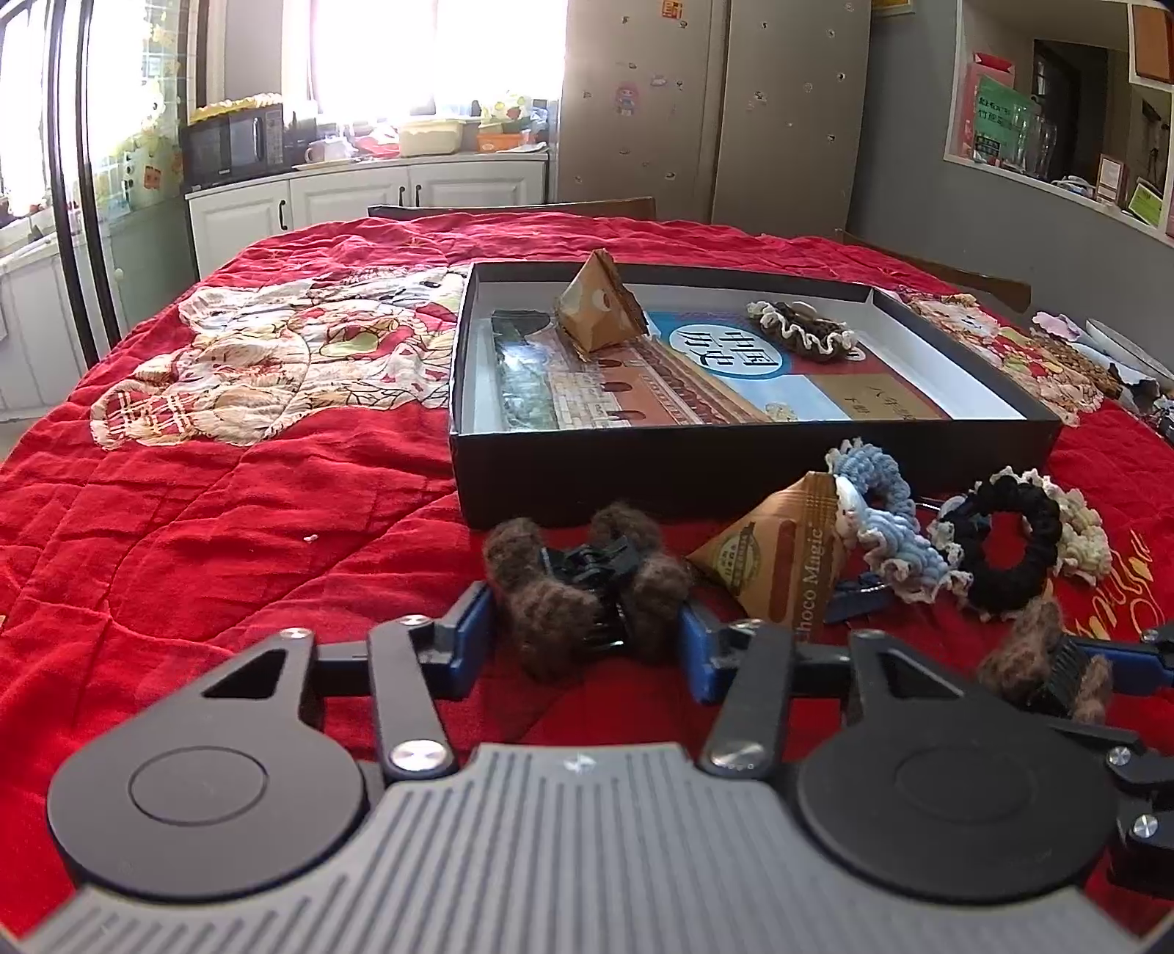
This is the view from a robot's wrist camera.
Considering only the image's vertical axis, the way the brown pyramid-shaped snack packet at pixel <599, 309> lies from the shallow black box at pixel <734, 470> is up.
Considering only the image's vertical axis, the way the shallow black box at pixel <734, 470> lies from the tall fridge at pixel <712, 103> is down.
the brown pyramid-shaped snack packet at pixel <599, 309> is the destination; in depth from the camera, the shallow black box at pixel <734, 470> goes farther
